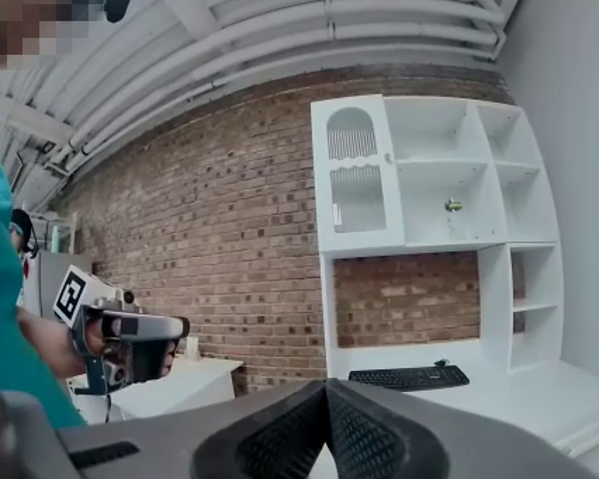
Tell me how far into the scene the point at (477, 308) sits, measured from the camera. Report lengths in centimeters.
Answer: 81.2cm
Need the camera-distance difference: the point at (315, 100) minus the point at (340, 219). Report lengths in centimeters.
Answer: 52.5cm
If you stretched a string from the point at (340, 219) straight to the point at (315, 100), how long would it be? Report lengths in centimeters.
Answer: 97.1cm
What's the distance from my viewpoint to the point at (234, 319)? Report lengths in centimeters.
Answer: 115.6cm
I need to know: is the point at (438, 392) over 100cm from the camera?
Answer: No
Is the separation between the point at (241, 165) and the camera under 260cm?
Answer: Yes
